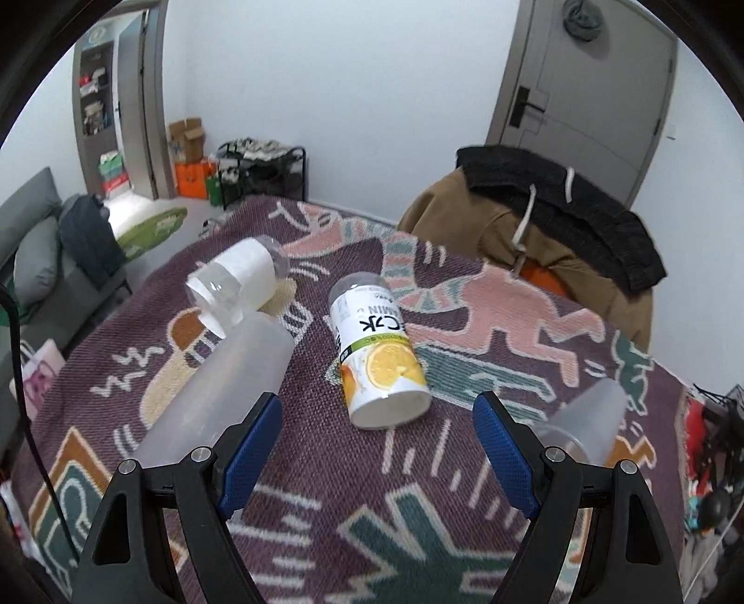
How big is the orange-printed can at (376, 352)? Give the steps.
Actual size ≈ 13.4 cm
Edge pixels: (356, 273), (395, 427)
Size in pixels = √((395 − 356)² + (427 − 273)²) = 159 px
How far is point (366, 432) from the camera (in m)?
0.216
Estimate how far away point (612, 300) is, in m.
0.376
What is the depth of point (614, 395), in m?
0.199
